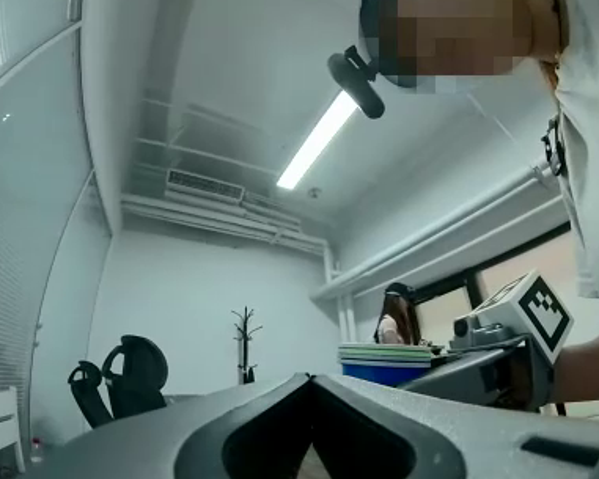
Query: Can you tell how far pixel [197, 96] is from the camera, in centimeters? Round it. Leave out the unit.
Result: 215
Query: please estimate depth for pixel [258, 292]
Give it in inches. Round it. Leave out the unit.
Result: 125
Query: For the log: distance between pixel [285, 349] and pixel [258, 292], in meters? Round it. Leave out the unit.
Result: 0.85
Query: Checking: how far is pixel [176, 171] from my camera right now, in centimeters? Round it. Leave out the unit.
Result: 245
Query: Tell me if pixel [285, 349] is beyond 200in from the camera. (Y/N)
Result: N
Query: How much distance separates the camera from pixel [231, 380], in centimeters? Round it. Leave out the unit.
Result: 242
